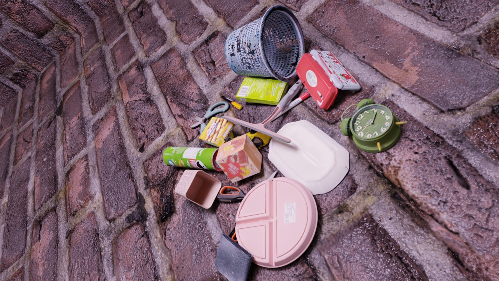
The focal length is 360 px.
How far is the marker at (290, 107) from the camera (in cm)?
108.9
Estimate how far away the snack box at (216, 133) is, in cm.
114.0
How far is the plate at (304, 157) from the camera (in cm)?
96.0
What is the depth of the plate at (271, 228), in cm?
88.7
